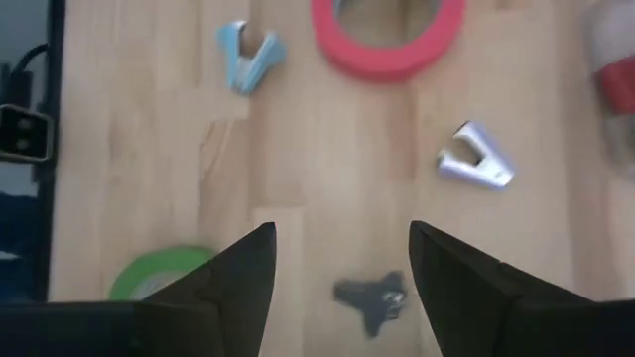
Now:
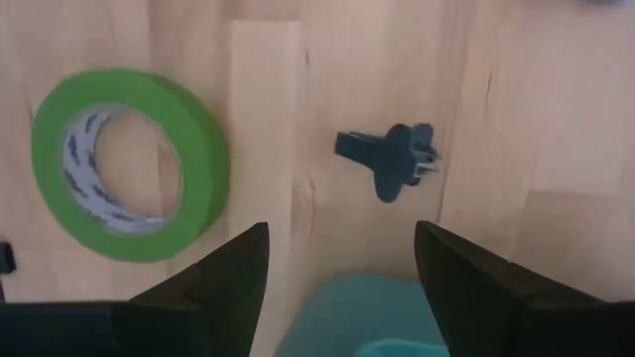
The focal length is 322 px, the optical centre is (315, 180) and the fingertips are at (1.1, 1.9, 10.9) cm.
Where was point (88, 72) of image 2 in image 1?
[154, 251]
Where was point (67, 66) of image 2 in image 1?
[138, 246]
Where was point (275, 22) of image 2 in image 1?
[286, 208]
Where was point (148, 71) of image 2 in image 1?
[196, 245]
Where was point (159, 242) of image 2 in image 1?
out of view
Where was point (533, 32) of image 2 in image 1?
[455, 208]
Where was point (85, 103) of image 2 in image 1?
[150, 272]
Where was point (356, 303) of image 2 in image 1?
out of view
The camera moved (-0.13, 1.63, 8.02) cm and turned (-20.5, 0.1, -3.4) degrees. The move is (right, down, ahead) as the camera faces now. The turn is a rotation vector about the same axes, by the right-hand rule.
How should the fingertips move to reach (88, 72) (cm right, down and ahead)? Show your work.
Match in image 1: (154, 251)
Lens distortion: small
Corrected for the turn = (154, 251) rotated by (20.5, -0.1, 3.4) degrees = (154, 125)
Parallax in x = 154 - 88 = 66 px
Pixels from centre = 154 - 315 = -161 px
Depth = (focal length * move right - pixels from centre * move ahead) / parallax = (322 * (-0.13) - (-161) * 8.02) / 66 = (-41.86 - (-1291.22)) / 66 = 1249.36 / 66 = 18.9 cm
Right of the camera ≈ -13.5 cm
Down from the camera ≈ -6.4 cm
Offset = (right, down, depth) - fingertips = (-13.5, -6.4, 18.9) - (1.1, 1.9, 10.9) = (-14.6, -8.3, 8.0) cm
Is that point where the fingertips would close? no
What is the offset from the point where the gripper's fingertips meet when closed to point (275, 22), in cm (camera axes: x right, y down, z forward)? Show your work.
Match in image 1: (286, 208)
Lens distortion: small
Corrected for the turn = (286, 208) rotated by (20.5, -0.1, 3.4) degrees = (286, 89)
Parallax in y = 89 - 22 = 67 px
Pixels from centre = 89 - 180 = -91 px
Depth = (focal length * move down - pixels from centre * move ahead) / parallax = (322 * 1.63 - (-91) * 8.02) / 67 = (524.86 - (-729.82)) / 67 = 1254.68 / 67 = 18.7 cm
Right of the camera = (x - centre x) * depth / focal length = (275 - 315) * 18.7 / 322 = -2.3 cm
Down from the camera = (y - centre y) * depth / focal length = (22 - 180) * 18.7 / 322 = -9.2 cm
Offset = (right, down, depth) - fingertips = (-2.3, -9.2, 18.7) - (1.1, 1.9, 10.9) = (-3.4, -11.1, 7.8) cm
Is that point where the fingertips would close? no
